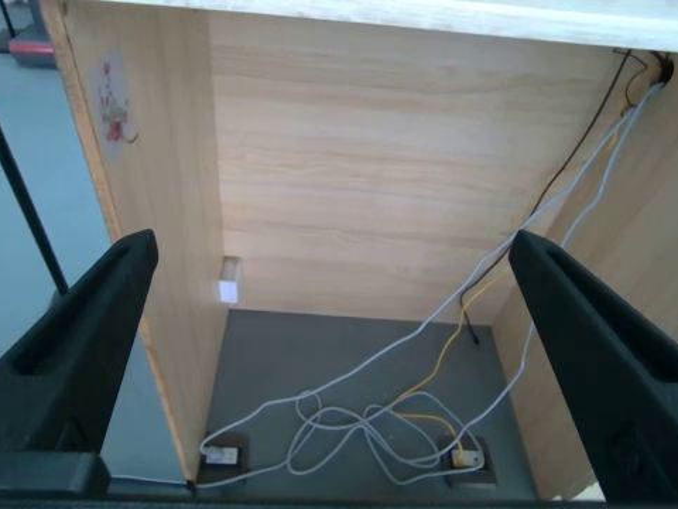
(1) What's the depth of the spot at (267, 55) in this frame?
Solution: 80.9 centimeters.
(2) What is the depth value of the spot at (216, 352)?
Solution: 114.1 centimeters.
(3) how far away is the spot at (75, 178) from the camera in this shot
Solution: 137.2 centimeters.
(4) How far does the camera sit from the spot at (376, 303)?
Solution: 128.8 centimeters.
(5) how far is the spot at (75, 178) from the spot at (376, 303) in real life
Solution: 96.3 centimeters.
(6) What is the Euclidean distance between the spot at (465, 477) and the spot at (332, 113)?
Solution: 84.5 centimeters.
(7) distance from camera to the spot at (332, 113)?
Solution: 89.0 centimeters.
